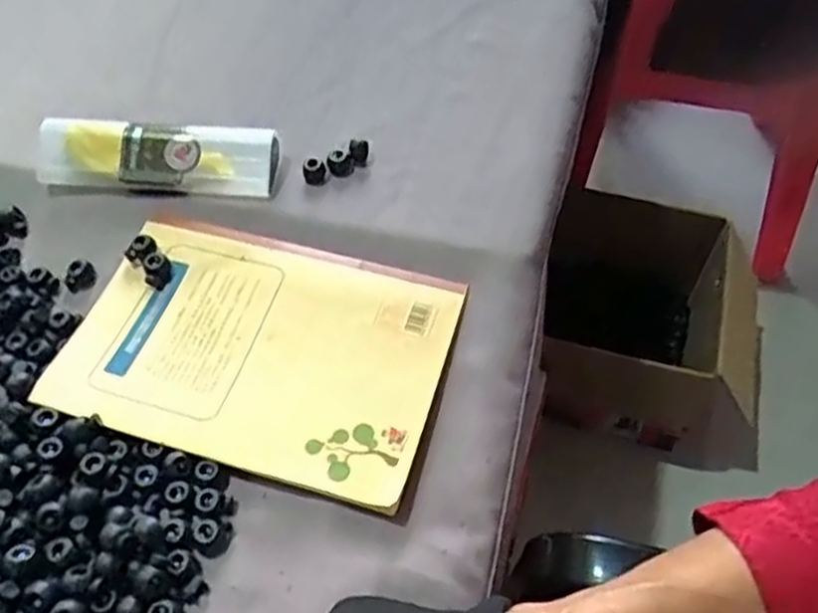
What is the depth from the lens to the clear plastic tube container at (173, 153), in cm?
49.5
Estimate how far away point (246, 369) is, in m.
0.432
